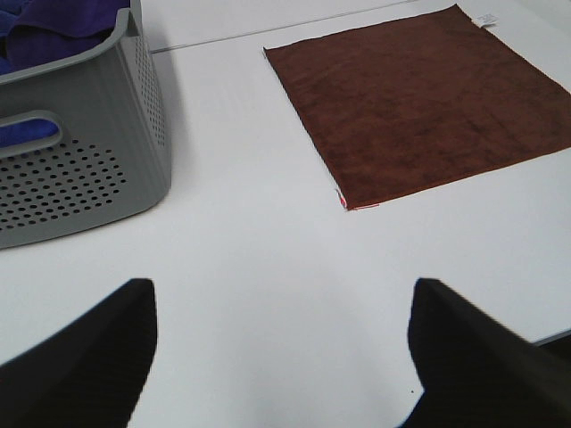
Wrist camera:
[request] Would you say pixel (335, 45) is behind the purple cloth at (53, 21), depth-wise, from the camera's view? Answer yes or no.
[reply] Yes
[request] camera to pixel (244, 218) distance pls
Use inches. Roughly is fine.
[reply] 18 in
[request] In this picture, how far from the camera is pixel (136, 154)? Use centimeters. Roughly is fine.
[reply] 41 cm
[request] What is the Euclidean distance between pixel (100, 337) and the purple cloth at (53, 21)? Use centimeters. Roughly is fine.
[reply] 51 cm
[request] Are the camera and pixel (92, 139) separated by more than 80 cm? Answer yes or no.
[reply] No
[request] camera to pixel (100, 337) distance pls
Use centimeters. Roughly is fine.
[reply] 9 cm
